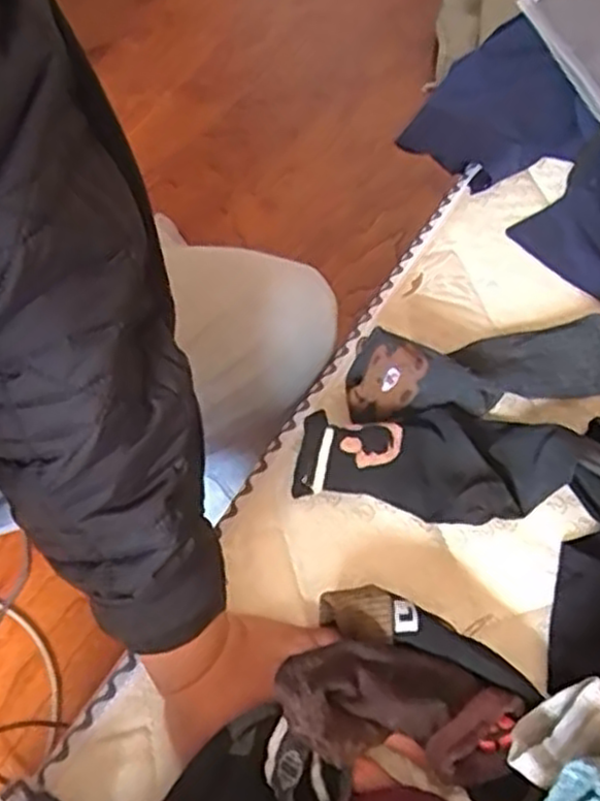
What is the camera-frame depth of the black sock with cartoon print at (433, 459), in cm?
54.1
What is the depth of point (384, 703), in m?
0.407
